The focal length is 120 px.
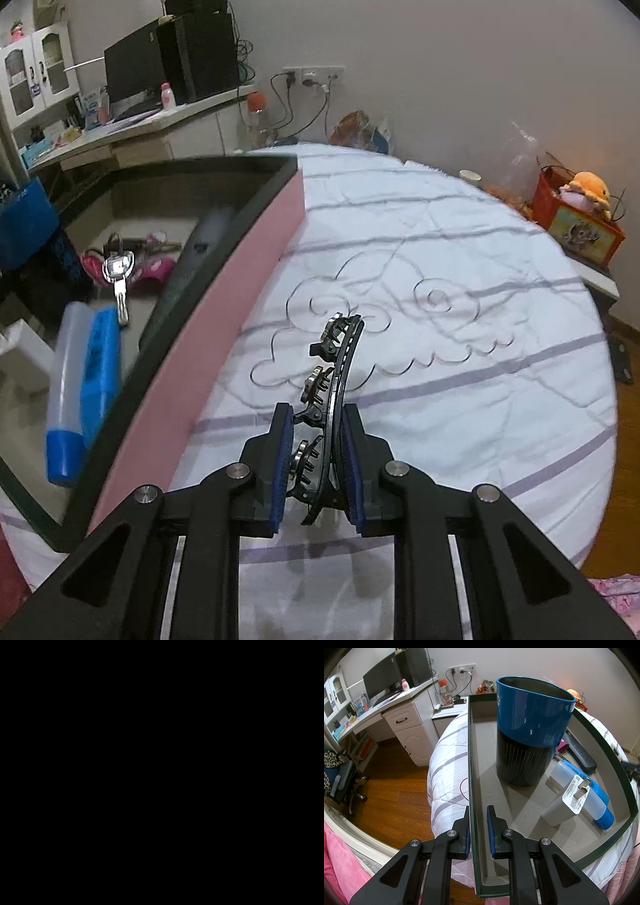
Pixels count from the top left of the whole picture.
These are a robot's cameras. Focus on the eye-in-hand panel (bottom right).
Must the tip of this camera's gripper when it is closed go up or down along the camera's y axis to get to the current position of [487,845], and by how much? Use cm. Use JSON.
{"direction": "down", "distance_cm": 3.6}

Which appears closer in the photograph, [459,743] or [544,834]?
[544,834]

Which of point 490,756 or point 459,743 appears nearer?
point 490,756

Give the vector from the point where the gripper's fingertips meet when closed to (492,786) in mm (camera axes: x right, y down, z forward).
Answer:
(17, -24, 21)

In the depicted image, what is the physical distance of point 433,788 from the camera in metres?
0.168

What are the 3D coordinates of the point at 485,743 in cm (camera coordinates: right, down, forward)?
(1.1, -5.5, 19.2)

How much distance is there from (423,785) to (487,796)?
0.998 meters

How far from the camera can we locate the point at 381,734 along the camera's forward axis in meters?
1.383

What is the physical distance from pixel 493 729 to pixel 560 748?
125 mm

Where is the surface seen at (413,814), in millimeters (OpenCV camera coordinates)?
(-534, 295, 867)

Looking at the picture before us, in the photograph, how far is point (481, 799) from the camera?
0.144m

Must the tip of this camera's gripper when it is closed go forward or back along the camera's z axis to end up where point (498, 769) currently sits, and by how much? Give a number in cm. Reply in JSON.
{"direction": "forward", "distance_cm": 2.3}

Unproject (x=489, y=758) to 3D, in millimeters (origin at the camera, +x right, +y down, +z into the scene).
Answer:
(15, -28, 175)

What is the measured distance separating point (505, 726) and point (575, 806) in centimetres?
9.2

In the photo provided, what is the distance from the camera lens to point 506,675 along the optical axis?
78.0 cm

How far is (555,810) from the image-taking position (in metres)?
0.096

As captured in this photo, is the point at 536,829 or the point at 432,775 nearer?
the point at 536,829

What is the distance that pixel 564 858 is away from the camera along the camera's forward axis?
4.6cm

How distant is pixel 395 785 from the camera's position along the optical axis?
1.034 m

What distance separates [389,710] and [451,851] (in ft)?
3.134

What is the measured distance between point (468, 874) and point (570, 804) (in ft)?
0.425

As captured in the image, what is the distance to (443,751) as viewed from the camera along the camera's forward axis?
0.644ft

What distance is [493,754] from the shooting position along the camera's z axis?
179 millimetres

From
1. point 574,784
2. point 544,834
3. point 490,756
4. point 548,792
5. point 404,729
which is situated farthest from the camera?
point 404,729

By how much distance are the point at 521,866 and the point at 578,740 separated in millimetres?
269

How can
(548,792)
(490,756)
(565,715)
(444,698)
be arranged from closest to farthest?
(565,715) < (548,792) < (490,756) < (444,698)

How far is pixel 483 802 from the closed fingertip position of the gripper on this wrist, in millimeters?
14
